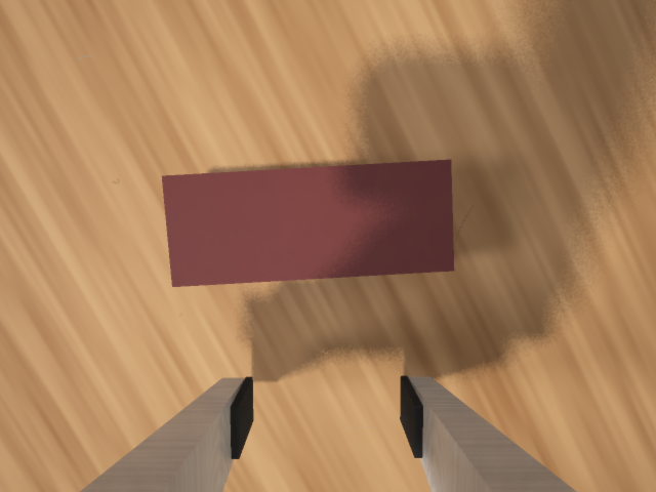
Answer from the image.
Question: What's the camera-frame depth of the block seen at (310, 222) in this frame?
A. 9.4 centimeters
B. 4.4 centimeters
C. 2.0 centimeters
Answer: A.

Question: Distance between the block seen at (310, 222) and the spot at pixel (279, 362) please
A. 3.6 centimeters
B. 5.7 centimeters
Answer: B.

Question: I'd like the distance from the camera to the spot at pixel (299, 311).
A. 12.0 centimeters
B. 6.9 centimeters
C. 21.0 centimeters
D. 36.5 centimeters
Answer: A.

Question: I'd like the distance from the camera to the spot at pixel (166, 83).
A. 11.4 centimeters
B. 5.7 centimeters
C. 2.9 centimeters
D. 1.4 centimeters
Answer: A.

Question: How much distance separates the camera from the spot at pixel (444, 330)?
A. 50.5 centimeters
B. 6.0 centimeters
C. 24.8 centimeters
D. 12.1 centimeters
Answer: D.

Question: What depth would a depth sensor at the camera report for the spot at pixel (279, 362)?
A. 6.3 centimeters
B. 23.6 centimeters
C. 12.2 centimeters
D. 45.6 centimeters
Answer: C.

